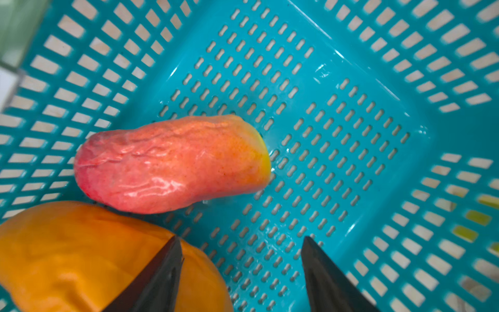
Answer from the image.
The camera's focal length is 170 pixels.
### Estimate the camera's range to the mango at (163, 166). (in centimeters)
9.4 cm

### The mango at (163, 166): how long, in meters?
0.109 m

